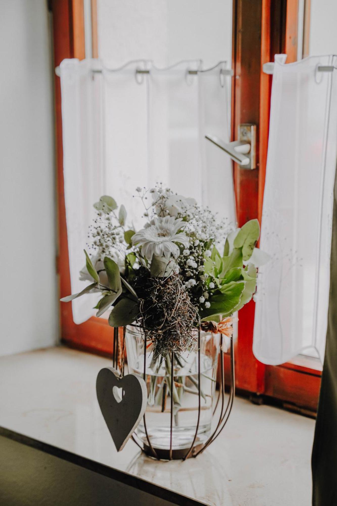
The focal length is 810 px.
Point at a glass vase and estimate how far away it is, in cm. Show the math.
Pixel: (177, 391)
Edge pixels: (174, 354), (178, 457)
Size in the image = sqrt((178 - 174)^2 + (457 - 354)^2) = 103 px
Actual size: about 16.6 cm
Distance = focal length * actual size / size in the image = 810 * 16.6 / 103 = 130.5 cm
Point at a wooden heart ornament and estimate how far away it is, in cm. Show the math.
Pixel: (120, 402)
Edge pixels: (115, 369), (122, 448)
Size in the image = sqrt((122 - 115)^2 + (448 - 369)^2) = 79 px
Actual size: about 12.1 cm
Distance = focal length * actual size / size in the image = 810 * 12.1 / 79 = 124.1 cm
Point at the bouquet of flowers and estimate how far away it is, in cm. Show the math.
Pixel: (170, 268)
Edge pixels: (85, 253), (255, 285)
Size in the image = sqrt((255 - 85)^2 + (285 - 253)^2) = 173 px
Actual size: about 26.3 cm
Distance = focal length * actual size / size in the image = 810 * 26.3 / 173 = 123.1 cm
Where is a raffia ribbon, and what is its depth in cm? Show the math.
Pixel: (220, 326)
Edge pixels: (201, 327), (232, 325)
Size in the image = sqrt((232 - 201)^2 + (327 - 325)^2) = 31 px
Actual size: about 4.8 cm
Distance = focal length * actual size / size in the image = 810 * 4.8 / 31 = 125.4 cm
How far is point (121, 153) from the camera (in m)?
1.604
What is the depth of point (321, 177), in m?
1.321
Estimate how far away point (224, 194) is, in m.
1.437
